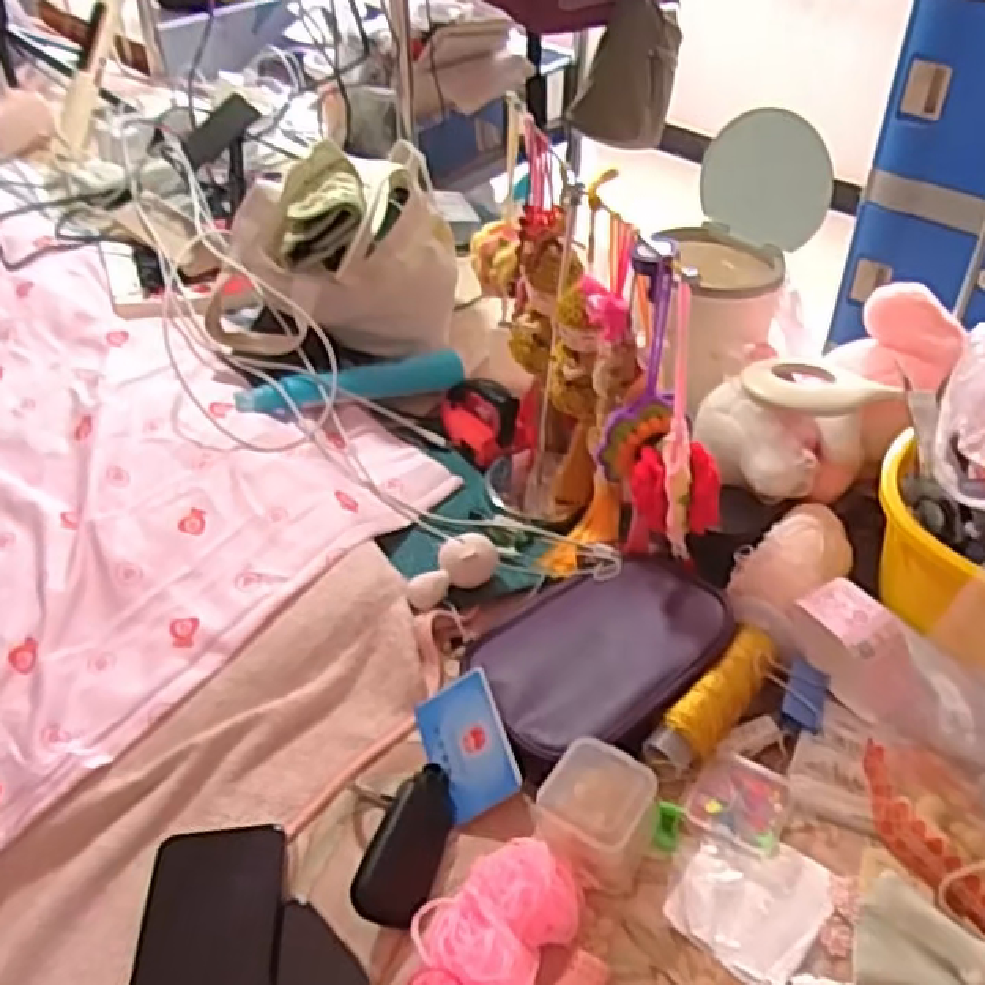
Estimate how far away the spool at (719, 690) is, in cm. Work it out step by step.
Edge pixels: (770, 637), (658, 769)
True size ≈ 11.1 cm
Size in pixels = √((770 − 658)² + (769 − 637)²) = 173 px
Focal length ≈ 960 px
Depth = focal length × true size / size in pixels = 960 × 11.1 / 173 = 61.6 cm
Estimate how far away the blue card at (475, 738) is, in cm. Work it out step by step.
Edge pixels: (447, 684), (493, 809)
True size ≈ 8.5 cm
Size in pixels = √((493 − 447)² + (809 − 684)²) = 133 px
Depth = focal length × true size / size in pixels = 960 × 8.5 / 133 = 61.4 cm
